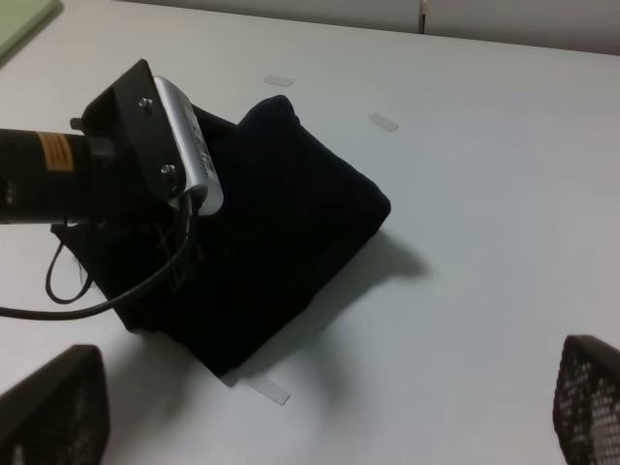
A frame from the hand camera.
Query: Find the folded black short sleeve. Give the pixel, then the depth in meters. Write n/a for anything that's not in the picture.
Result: 290,232, 0.426 meters
